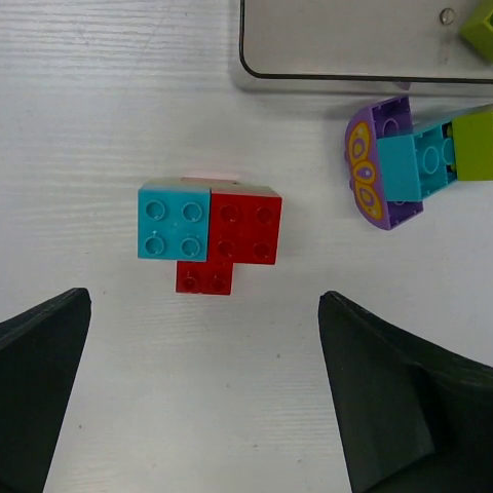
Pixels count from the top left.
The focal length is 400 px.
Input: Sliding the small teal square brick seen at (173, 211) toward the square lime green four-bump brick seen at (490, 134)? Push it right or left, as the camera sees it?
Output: Right
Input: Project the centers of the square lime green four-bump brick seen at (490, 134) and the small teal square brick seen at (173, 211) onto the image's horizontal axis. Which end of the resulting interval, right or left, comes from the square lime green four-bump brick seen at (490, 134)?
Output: Right
